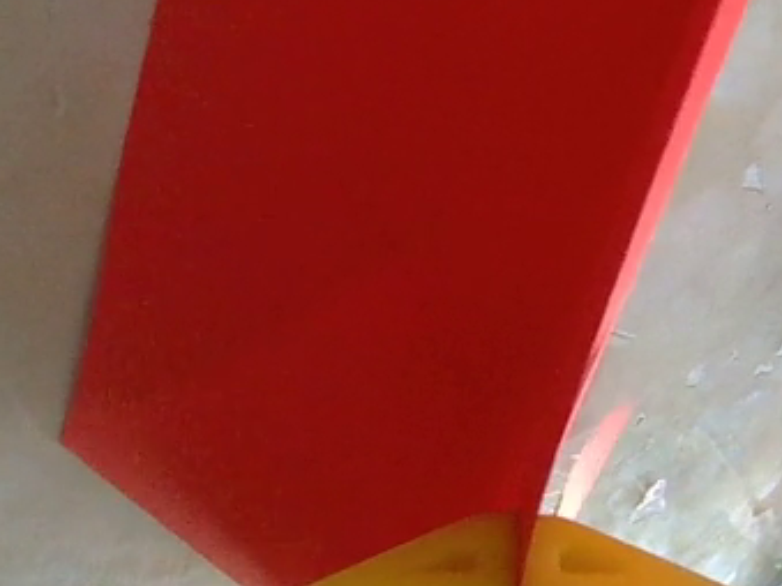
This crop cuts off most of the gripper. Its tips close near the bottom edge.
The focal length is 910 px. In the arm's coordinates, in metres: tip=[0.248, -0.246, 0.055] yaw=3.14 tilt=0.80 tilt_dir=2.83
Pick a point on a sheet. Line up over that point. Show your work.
Sheet: pixel (437, 130)
Where the gripper would land: (422, 470)
Gap right in the image ≈ 0.011 m
Gap up in the image ≈ 0.037 m
Image right, in the arm's axes = (cos(yaw), sin(yaw)) = (cos(3.14), sin(3.14)) = (-1.000, 0.002)
Image up, in the arm's axes = (-sin(yaw), cos(yaw)) = (-0.002, -1.000)
Move = gap right · image right + gap up · image up = 0.011 · (-1.000, 0.002) + 0.037 · (-0.002, -1.000) = (-0.011, -0.037) m
Goal = tip + move = (0.248, -0.246) + (-0.011, -0.037) = (0.237, -0.283) m
Length of the move = √((-0.011)² + (-0.037)²) = 0.039 m
Already lined up (within 0.02 m)? 0.039 ≥ 0.02, so no
